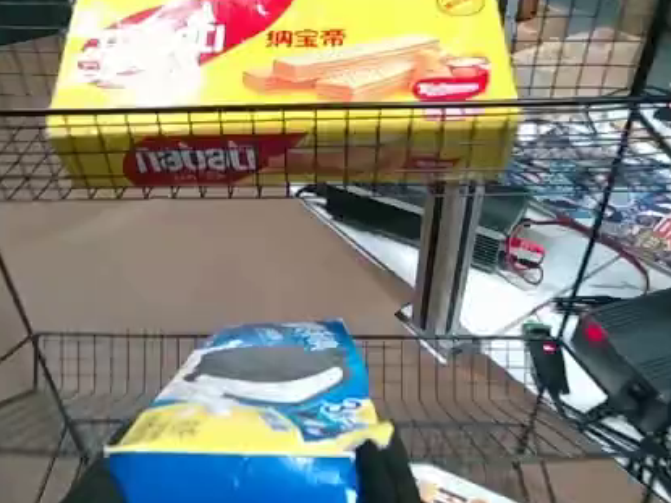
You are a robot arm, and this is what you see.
What's the camera's distance to the surface at (594, 151)?
=> 96.9 centimeters
For this image, determine the depth of the surface at (459, 146).
=> 26.3 centimeters
Could you estimate how far the surface at (261, 159) is from the camera?
=> 26.8 centimeters
The surface at (442, 76) and the surface at (25, 233): which one is nearer to the camera?
=> the surface at (442, 76)
Does the surface at (527, 374) fall at a range of less than 90 centimeters from the camera?
=> yes
depth of the surface at (481, 117)
=> 25.4 centimeters
